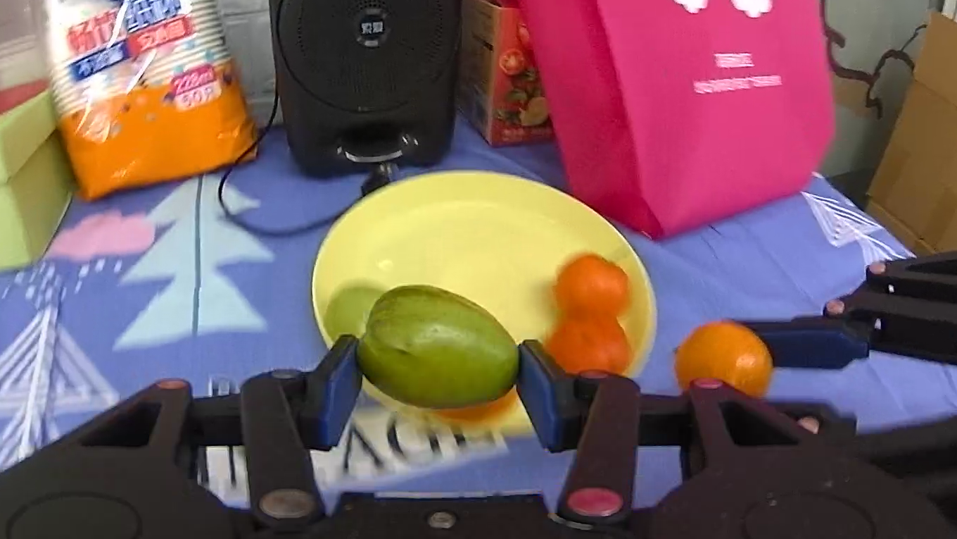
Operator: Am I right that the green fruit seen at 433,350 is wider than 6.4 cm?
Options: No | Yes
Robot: No
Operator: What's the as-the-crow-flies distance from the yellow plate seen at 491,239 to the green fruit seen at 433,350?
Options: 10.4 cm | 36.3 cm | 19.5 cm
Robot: 19.5 cm
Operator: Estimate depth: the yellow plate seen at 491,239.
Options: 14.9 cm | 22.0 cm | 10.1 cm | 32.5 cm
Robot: 32.5 cm
